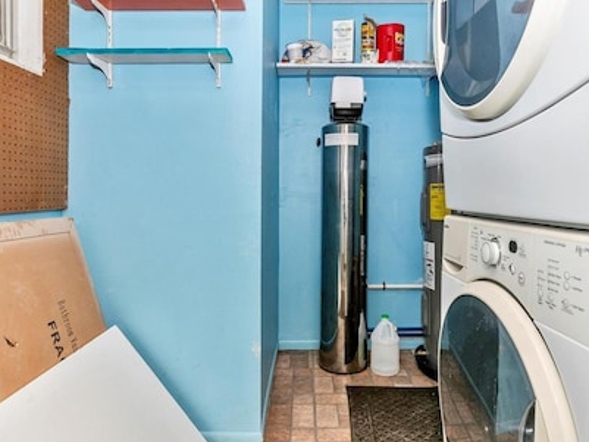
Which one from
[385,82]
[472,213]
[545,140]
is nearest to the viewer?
[545,140]

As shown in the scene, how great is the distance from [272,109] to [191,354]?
128cm

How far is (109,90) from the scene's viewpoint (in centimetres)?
164

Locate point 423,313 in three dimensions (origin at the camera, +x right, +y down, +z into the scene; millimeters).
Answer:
(758, 547, 2653)

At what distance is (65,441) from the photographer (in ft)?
3.52

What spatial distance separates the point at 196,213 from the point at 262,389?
0.76 m

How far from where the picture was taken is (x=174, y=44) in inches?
64.7

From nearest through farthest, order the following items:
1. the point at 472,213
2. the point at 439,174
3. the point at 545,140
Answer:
1. the point at 545,140
2. the point at 472,213
3. the point at 439,174

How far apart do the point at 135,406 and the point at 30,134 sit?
945 mm

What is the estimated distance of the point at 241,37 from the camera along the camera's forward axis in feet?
5.40

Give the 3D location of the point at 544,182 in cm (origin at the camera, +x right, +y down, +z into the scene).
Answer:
(38, -6, 70)

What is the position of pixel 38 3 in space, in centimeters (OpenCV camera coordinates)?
(-87, -74, 145)

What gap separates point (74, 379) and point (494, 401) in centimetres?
106

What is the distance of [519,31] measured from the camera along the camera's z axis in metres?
0.69

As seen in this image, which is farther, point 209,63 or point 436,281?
point 436,281

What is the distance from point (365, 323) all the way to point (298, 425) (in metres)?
0.77

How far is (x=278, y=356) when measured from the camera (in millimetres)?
2722

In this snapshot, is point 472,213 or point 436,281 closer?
point 472,213

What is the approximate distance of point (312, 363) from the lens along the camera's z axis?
2.61 meters

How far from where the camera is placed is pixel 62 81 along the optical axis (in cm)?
158

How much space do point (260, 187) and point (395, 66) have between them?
1.28 meters

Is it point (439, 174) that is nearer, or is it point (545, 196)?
point (545, 196)

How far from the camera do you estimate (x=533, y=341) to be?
0.69 metres
